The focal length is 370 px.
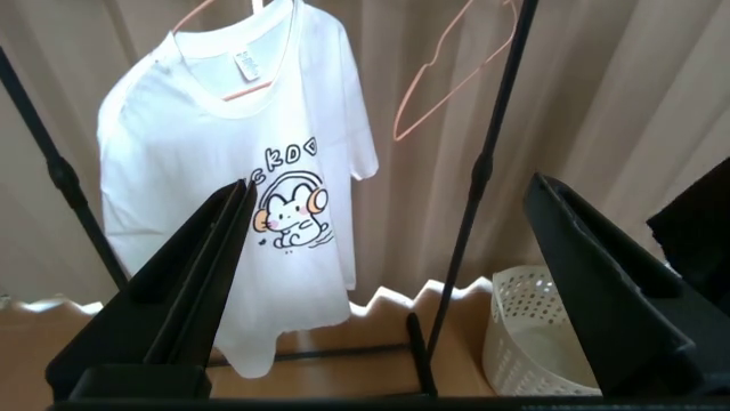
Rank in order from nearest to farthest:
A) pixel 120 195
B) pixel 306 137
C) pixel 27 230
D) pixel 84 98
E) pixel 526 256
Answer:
pixel 120 195
pixel 306 137
pixel 84 98
pixel 27 230
pixel 526 256

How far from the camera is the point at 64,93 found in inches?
29.48

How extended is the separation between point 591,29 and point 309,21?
0.614 meters

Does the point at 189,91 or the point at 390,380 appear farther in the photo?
the point at 390,380

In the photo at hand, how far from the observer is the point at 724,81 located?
905 mm

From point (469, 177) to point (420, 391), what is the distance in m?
0.688

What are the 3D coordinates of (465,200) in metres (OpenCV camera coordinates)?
(0.314, -0.014, 1.108)

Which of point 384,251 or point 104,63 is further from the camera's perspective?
point 384,251

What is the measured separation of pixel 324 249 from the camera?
2.694 ft

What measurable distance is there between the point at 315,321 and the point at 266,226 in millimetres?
371

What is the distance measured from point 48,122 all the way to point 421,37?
0.808m

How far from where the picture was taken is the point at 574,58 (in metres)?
0.824

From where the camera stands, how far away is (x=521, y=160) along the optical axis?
1010 millimetres

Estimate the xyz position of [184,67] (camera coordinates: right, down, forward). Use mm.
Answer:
(-200, -156, 422)

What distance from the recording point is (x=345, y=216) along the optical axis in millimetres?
878

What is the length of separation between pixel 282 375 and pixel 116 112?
1037 mm

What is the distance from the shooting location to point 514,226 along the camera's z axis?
1196mm

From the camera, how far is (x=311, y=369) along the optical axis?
1213 mm

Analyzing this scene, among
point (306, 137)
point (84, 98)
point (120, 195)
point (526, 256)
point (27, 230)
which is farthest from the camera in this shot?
point (526, 256)

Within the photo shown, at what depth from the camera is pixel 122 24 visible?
2.202 ft

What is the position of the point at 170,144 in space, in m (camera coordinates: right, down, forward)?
(-0.220, -0.070, 0.431)

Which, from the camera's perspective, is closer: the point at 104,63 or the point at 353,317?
the point at 104,63

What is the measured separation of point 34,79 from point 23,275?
752 millimetres
